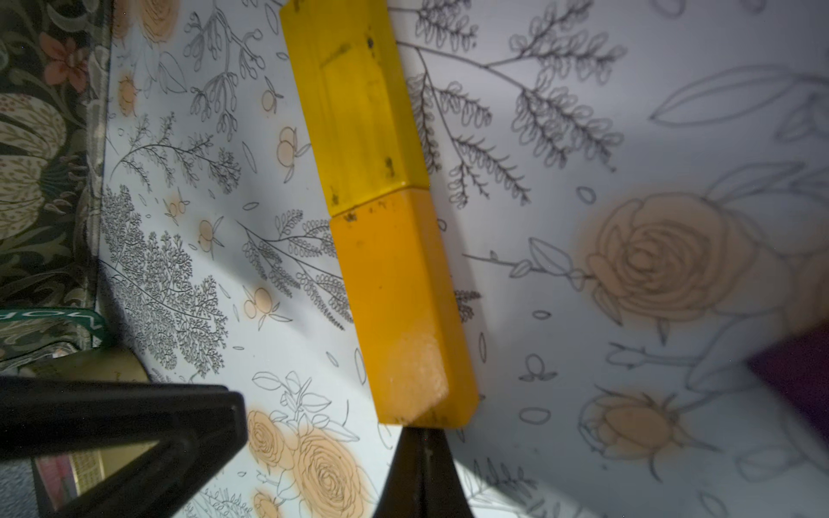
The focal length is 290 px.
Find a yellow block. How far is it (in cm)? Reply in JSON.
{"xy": [387, 234], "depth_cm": 8.1}
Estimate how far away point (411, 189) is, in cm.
7.8
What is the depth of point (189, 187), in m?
0.147
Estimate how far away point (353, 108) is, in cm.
8.2
